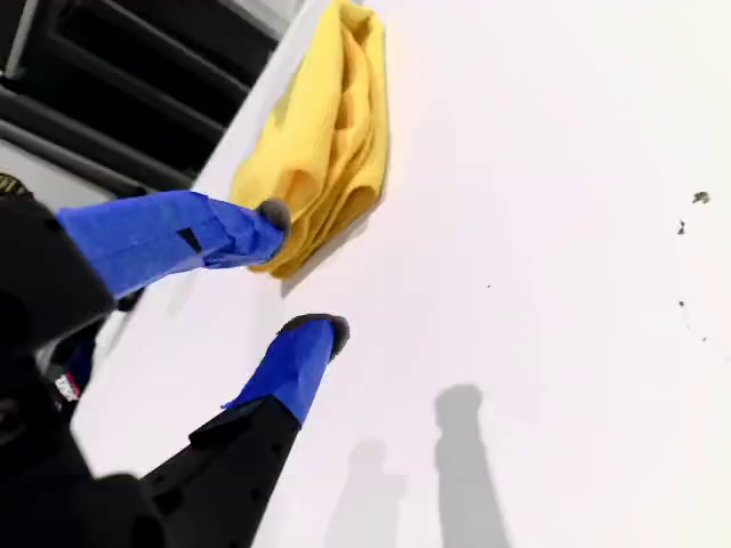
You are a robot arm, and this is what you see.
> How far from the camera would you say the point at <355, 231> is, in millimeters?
296 mm
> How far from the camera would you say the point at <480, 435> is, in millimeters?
167 mm
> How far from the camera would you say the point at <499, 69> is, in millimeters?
242 mm
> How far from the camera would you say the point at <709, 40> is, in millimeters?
156 mm
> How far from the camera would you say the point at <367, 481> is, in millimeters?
201 mm
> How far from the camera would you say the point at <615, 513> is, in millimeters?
126 mm
